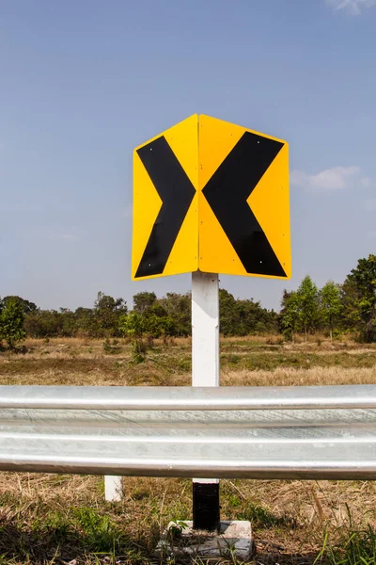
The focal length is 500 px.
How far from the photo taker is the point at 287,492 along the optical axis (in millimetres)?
3459

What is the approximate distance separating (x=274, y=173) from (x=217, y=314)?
2.98 feet

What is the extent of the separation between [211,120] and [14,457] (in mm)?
1909

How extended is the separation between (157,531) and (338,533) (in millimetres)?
872

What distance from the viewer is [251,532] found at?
2.53 metres

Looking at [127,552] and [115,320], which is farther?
[115,320]

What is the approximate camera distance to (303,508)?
3.14 meters

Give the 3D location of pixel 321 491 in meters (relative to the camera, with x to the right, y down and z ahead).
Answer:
(0.91, 1.41, 3.42)

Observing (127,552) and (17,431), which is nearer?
(17,431)

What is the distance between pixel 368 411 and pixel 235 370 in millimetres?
16425

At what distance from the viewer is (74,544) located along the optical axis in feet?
7.68

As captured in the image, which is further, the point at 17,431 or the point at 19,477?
the point at 19,477

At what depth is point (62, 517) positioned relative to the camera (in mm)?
2617

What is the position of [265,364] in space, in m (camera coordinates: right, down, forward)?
(3.11, 3.30, 20.22)

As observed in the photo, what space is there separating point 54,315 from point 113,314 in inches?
407

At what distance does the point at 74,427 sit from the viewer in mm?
1833

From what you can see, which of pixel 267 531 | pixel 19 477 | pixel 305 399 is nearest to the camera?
pixel 305 399

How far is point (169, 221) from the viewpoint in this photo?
2.76 metres

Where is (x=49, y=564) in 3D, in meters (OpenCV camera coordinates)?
(-0.58, 1.18, 2.10)

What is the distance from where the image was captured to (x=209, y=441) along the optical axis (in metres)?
1.74

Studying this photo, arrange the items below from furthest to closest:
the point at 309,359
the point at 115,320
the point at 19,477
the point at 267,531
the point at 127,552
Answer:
the point at 115,320, the point at 309,359, the point at 19,477, the point at 267,531, the point at 127,552

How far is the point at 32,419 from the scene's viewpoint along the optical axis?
6.10 ft

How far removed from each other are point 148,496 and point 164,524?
41.9 inches
